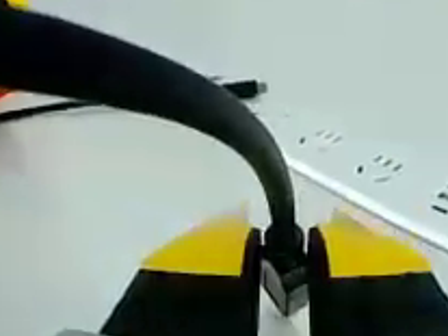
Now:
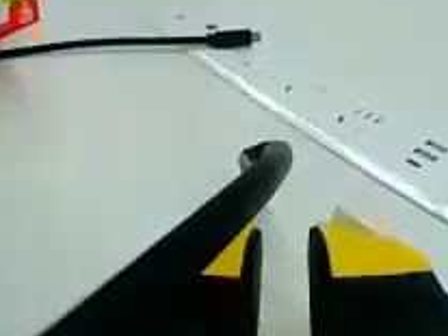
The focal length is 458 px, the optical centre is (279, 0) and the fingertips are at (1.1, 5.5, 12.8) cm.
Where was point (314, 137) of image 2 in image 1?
[333, 190]
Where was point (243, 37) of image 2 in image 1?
[249, 89]
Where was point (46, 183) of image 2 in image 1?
[47, 239]
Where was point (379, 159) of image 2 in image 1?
[404, 208]
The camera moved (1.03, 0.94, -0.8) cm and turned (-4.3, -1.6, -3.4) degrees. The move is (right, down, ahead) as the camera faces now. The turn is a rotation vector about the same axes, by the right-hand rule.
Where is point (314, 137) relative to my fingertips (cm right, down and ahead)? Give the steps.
Match in image 1: (333, 190)
Lens distortion: too large to triangulate
Depth: about 22.2 cm
Right of the camera: about 1.8 cm
Down from the camera: about 6.9 cm
Offset = (right, down, depth) - fingertips = (1.8, 6.9, 22.2) - (1.1, 5.5, 12.8) = (0.7, 1.4, 9.4) cm
Between the fingers? no
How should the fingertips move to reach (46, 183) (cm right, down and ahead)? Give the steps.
Match in image 1: (47, 239)
Lens distortion: too large to triangulate
Depth: about 16.8 cm
Right of the camera: about -10.1 cm
Down from the camera: about 7.9 cm
Offset = (right, down, depth) - fingertips = (-10.1, 7.9, 16.8) - (1.1, 5.5, 12.8) = (-11.2, 2.4, 4.0) cm
Between the fingers? no
